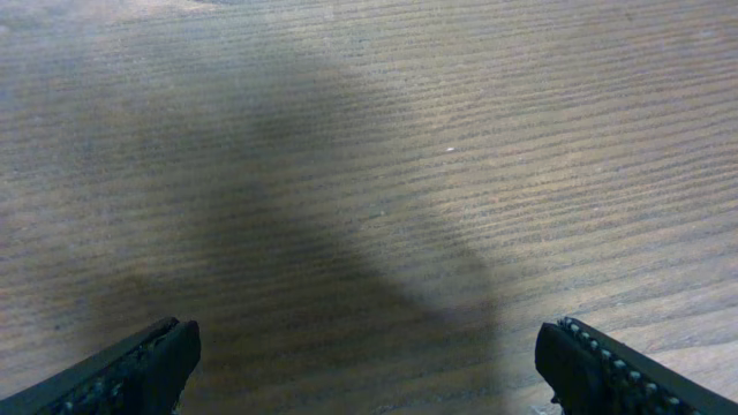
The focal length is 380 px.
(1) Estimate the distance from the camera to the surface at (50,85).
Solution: 13.4 cm
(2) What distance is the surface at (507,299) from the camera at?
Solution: 12.5 cm
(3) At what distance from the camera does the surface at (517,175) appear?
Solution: 14.2 cm
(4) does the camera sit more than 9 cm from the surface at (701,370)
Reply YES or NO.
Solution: YES
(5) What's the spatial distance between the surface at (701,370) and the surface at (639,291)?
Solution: 3.0 cm
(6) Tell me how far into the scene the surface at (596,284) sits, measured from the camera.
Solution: 13.0 cm
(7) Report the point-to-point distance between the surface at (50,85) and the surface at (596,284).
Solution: 20.8 cm
